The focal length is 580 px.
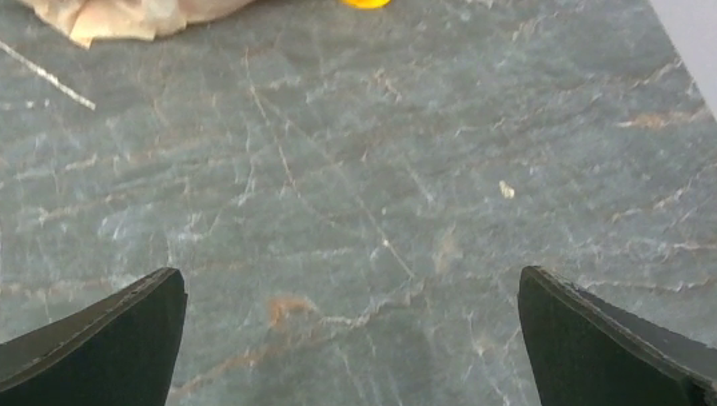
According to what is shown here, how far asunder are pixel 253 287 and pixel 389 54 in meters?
0.16

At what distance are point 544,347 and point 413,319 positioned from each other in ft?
0.34

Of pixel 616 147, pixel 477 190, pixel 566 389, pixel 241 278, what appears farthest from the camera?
pixel 616 147

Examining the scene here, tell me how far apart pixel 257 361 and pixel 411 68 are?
183 mm

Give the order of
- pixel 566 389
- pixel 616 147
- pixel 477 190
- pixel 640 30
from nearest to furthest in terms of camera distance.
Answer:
pixel 566 389 < pixel 477 190 < pixel 616 147 < pixel 640 30

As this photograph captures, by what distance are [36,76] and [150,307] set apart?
201mm

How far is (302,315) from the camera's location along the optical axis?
8.97 inches

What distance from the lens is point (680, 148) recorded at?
0.32 meters

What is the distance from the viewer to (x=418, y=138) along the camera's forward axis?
0.29 metres

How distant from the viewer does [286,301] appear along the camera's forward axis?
23.1cm

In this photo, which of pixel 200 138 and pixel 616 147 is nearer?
pixel 200 138

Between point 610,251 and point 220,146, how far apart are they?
0.19 meters

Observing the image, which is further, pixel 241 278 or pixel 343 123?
pixel 343 123

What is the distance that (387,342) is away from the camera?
0.747 feet

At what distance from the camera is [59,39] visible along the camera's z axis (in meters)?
0.29

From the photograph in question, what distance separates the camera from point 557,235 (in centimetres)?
27.3

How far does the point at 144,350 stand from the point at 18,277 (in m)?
0.13

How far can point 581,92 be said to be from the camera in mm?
335

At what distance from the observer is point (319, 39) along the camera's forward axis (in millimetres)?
321

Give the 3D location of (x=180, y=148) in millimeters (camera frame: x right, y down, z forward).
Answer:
(-81, -25, 263)

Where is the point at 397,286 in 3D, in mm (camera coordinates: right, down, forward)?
(16, 35, 243)

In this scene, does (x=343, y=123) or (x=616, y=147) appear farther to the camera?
(x=616, y=147)

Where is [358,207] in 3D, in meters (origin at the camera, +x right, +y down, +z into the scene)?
(0.000, 0.002, 0.262)
